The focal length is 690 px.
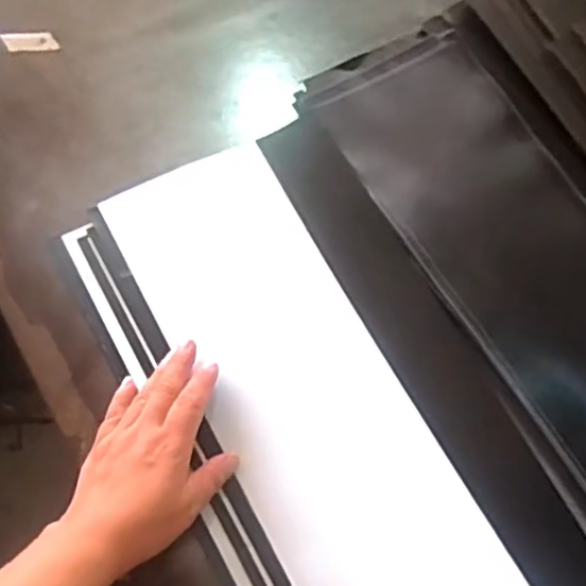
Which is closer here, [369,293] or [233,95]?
[369,293]

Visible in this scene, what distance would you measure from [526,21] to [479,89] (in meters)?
0.078

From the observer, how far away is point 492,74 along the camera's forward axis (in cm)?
66.1

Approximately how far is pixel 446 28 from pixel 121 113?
0.960 feet

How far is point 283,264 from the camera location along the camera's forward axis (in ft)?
1.853

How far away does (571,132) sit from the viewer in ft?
2.102

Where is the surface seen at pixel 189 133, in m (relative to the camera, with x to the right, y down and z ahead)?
(-0.089, -0.127, 0.611)

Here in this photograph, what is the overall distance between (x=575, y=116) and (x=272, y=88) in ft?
0.840

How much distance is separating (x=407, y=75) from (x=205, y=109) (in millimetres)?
174

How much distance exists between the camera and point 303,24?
0.664m

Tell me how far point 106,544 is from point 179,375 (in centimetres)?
13.5

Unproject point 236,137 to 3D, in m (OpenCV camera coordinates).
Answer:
(-0.050, -0.122, 0.608)

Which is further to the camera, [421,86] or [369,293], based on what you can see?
[421,86]

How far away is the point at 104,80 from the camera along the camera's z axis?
630 millimetres

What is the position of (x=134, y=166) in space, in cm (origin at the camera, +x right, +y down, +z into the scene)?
(-13.4, -10.0, 59.8)

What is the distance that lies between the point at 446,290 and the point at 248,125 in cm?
21.4

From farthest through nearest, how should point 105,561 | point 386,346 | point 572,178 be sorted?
point 572,178
point 386,346
point 105,561

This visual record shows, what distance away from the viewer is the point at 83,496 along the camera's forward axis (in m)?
0.436

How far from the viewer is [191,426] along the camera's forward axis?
1.501ft

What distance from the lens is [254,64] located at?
0.640m

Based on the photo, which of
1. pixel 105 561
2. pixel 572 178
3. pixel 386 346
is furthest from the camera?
pixel 572 178

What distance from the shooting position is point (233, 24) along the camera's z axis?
66.1 centimetres

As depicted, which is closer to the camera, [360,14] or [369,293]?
[369,293]
